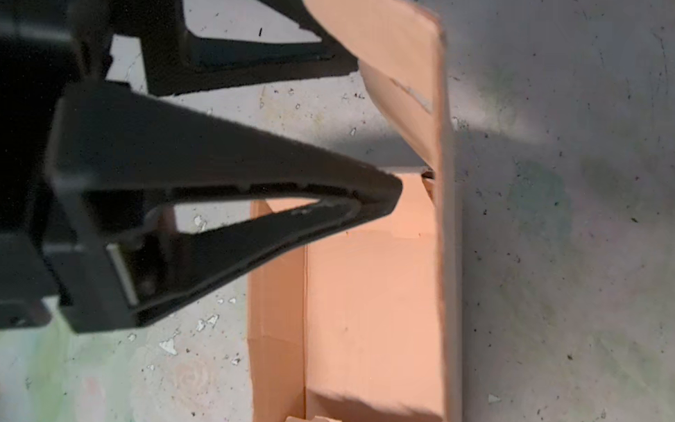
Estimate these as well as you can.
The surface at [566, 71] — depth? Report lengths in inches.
8.8 in.
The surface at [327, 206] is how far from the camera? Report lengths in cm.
14.1 cm.
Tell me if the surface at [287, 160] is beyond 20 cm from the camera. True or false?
False.
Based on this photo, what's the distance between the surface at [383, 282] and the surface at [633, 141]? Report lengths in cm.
14.6 cm.
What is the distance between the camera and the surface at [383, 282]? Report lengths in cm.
25.9 cm.
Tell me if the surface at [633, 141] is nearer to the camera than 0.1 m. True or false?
False.
